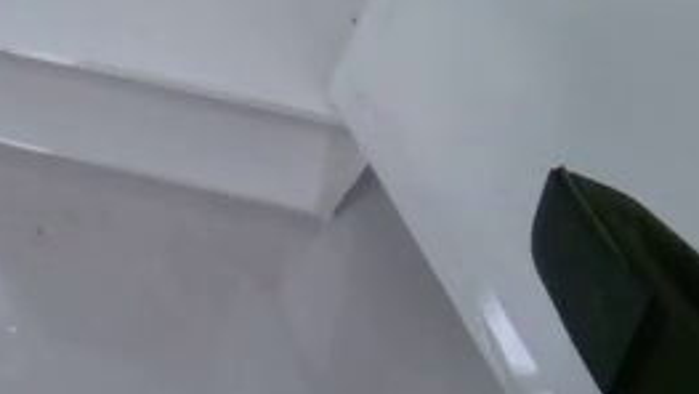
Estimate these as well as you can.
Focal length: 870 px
estimated depth of the point at [617, 83] (cm)	26.2
estimated depth of the point at [243, 200] (cm)	55.7
estimated depth of the point at [81, 278] (cm)	52.0
estimated depth of the point at [256, 379] (cm)	52.6
estimated depth of the point at [392, 312] (cm)	55.7
estimated depth of the point at [261, 216] (cm)	55.7
line length the point at [617, 83] to the point at [81, 278] (cm)	36.1
the point at [538, 158] depth value (cm)	30.5
